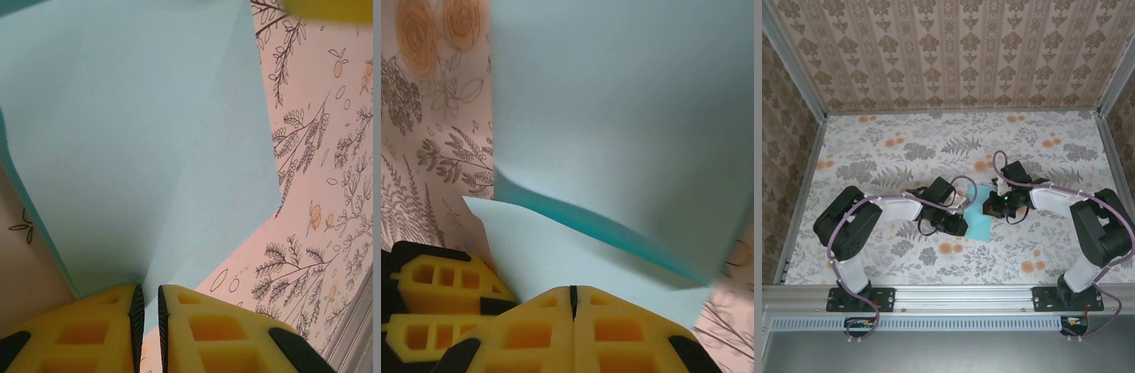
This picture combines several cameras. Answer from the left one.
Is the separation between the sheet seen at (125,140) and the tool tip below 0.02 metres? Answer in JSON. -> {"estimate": false}
